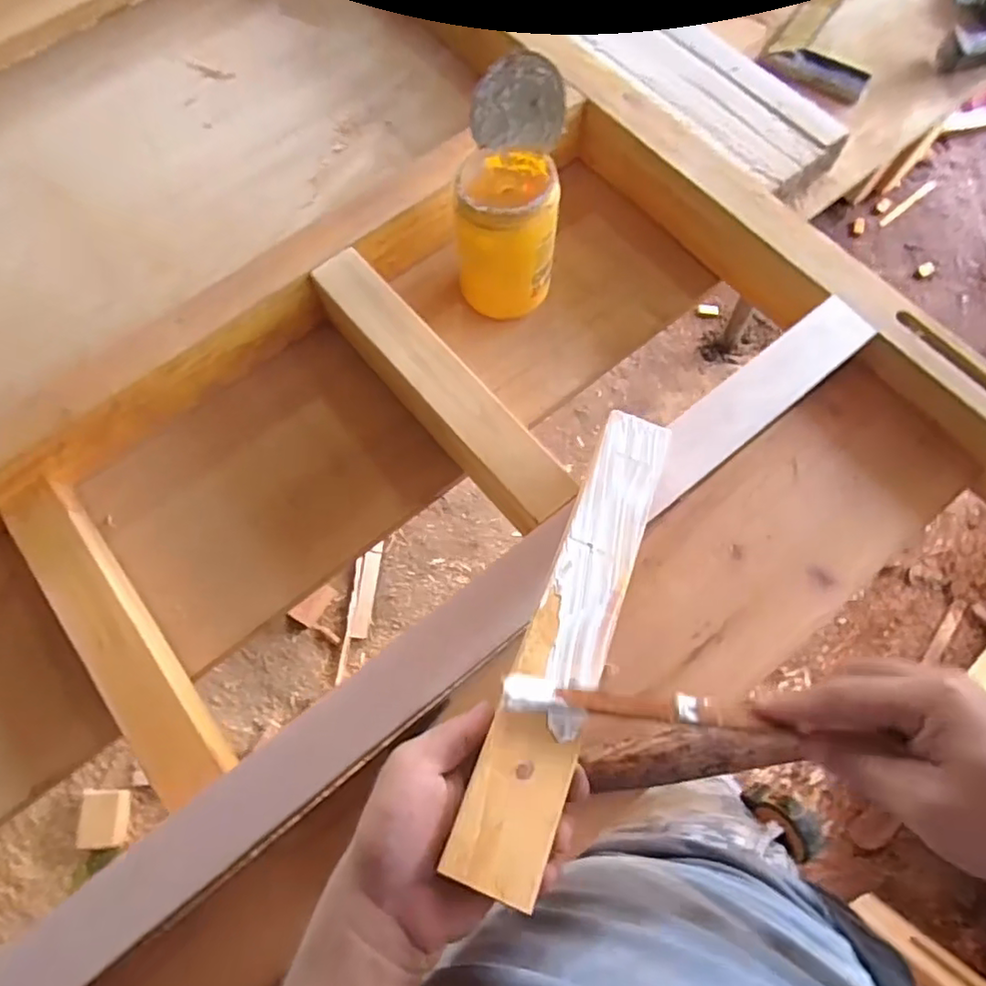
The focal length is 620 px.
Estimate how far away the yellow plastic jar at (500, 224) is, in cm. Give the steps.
Opposite edges: (508, 152), (503, 320)
True size ≈ 16.8 cm
Apparent size = √((508 − 503)² + (320 − 152)²) = 168 px
Distance from the camera = focal length × true size / apparent size = 620 × 16.8 / 168 = 62.0 cm
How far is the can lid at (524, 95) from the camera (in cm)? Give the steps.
Opposite edges: (518, 51), (518, 151)
True size ≈ 8.6 cm
Apparent size = 151 − 51 = 100 px
Distance from the camera = focal length × true size / apparent size = 620 × 8.6 / 100 = 53.3 cm
